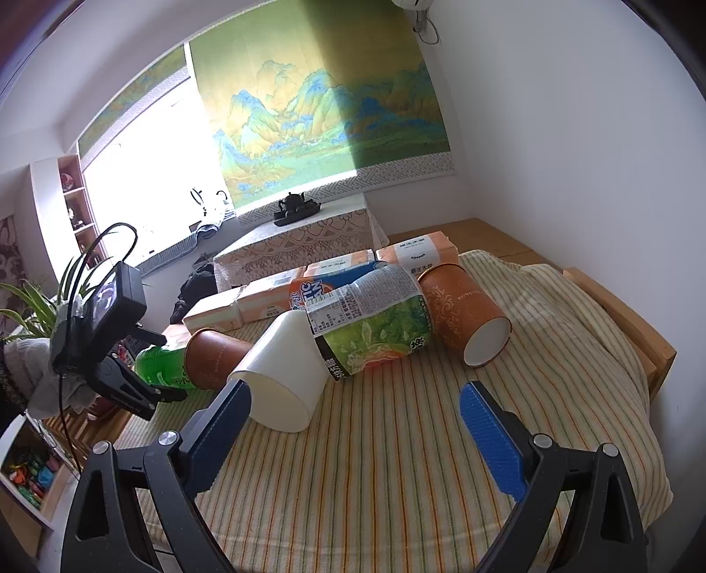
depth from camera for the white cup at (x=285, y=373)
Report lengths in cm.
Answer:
18.8
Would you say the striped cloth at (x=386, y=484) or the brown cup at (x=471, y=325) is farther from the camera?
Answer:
brown cup
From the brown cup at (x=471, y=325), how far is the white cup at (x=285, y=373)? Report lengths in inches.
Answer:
5.7
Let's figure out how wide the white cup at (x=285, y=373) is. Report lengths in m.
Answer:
0.068
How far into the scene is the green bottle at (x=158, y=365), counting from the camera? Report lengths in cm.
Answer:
26.9
